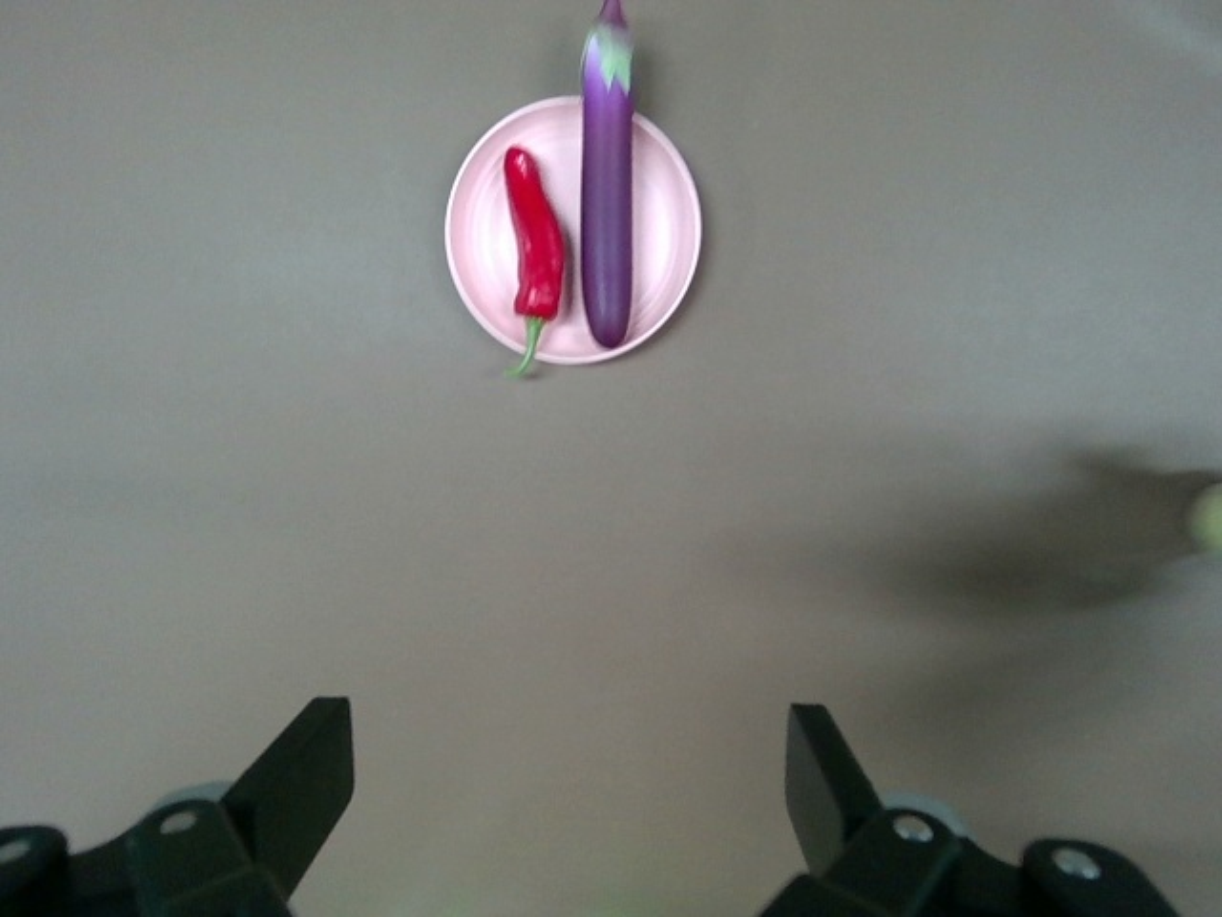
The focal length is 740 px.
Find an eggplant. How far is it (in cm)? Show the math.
Location: (608, 42)
Opposite edges: (581, 173), (631, 173)
Apparent size = 631 - 581 = 50 px
True size ≈ 3.6 cm
Distance from the camera = focal length × true size / apparent size = 740 × 3.6 / 50 = 53.3 cm
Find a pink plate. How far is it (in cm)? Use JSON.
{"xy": [482, 247], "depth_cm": 59.1}
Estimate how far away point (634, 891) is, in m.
0.68
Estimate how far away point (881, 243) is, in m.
0.58
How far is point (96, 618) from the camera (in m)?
0.67
